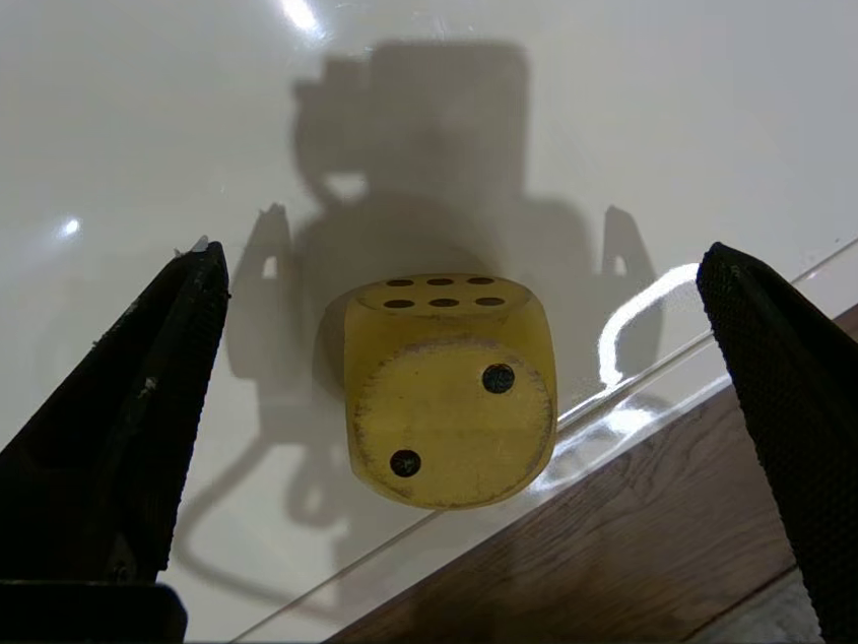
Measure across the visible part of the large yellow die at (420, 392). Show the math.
Actual size ≈ 4.9 cm
Opposite edges: (346, 396), (556, 385)
Apparent size = √((556 - 346)² + (396 - 385)²) = 210 px
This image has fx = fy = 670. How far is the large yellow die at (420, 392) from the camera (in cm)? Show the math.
Depth = focal length · actual size / apparent size = 670 · 4.9 / 210 = 15.6 cm
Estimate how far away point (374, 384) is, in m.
0.152
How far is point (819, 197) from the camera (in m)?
0.185
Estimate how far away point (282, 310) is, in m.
0.196
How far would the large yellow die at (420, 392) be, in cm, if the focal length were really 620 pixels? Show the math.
Depth = focal length · actual size / apparent size = 620 · 4.9 / 210 = 14.5 cm
